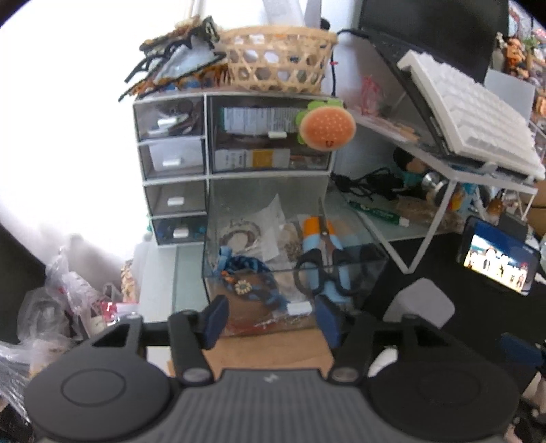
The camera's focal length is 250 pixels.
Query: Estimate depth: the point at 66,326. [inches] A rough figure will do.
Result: The point at 66,326 sits about 15 in away.
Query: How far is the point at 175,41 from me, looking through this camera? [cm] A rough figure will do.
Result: Roughly 19 cm.
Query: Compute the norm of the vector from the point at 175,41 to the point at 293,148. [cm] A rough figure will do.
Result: Best guess: 18 cm.
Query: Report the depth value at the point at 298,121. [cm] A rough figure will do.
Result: The depth is 23 cm.
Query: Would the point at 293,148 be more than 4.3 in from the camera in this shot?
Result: yes
